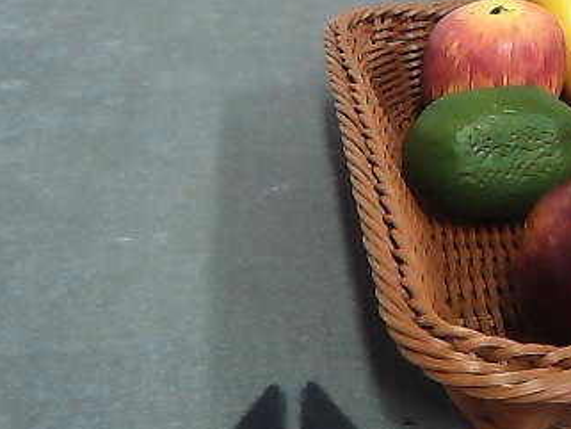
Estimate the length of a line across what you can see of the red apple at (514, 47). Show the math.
Actual size ≈ 6.5 cm
Edges: (424, 51), (565, 45)
Size in the image = √((565 - 424)² + (51 - 45)²) = 141 px
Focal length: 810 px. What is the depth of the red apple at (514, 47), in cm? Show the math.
Depth = focal length × actual size / size in the image = 810 × 6.5 / 141 = 37.3 cm
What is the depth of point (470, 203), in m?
0.334
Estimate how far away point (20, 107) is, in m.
0.492
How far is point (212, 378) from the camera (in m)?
0.293
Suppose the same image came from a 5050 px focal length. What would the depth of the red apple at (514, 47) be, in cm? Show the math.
Depth = focal length × actual size / size in the image = 5050 × 6.5 / 141 = 232.8 cm
